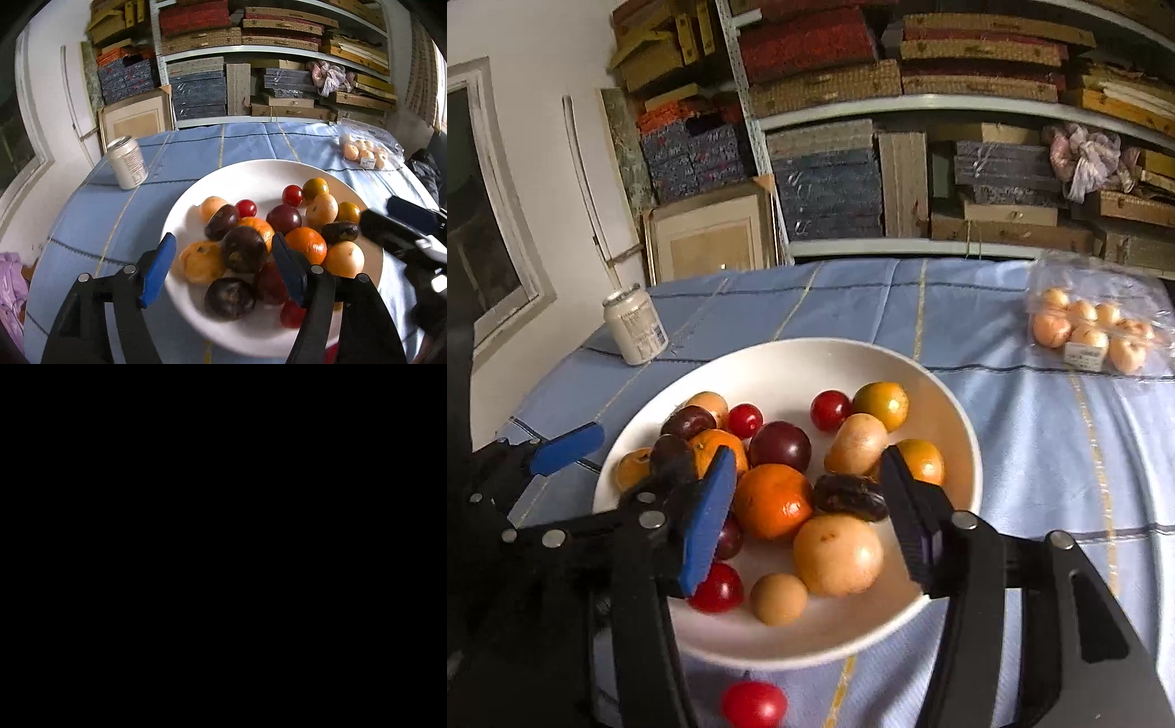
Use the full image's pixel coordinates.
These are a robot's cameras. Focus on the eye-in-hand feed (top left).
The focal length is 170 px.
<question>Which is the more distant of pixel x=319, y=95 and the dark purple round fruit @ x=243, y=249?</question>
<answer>Pixel x=319, y=95</answer>
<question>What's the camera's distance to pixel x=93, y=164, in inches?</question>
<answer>43.5 in</answer>
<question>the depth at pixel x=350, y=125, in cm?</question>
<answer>30.2 cm</answer>
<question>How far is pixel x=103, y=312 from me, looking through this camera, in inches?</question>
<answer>2.1 in</answer>
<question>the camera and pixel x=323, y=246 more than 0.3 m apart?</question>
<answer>No</answer>
